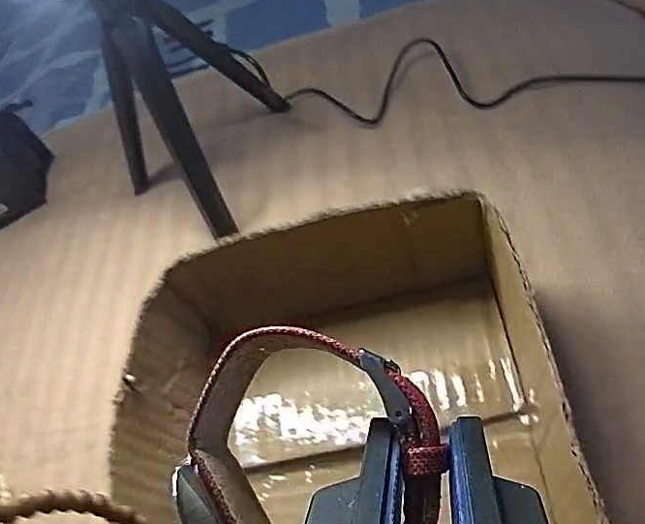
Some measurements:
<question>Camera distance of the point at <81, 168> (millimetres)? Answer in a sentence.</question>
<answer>The point at <81, 168> is at a depth of 505 millimetres.</answer>
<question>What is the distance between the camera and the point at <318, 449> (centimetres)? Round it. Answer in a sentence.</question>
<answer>In camera coordinates, the point at <318, 449> has a depth of 26 centimetres.</answer>
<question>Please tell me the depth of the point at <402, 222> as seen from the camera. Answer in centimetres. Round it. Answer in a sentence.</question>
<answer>From where the picture was taken, the point at <402, 222> is about 27 centimetres away.</answer>
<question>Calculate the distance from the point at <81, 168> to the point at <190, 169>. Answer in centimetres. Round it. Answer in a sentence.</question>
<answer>The direct distance between the point at <81, 168> and the point at <190, 169> works out to 20 centimetres.</answer>
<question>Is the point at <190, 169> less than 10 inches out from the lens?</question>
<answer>no</answer>
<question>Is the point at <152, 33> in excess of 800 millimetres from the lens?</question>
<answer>no</answer>
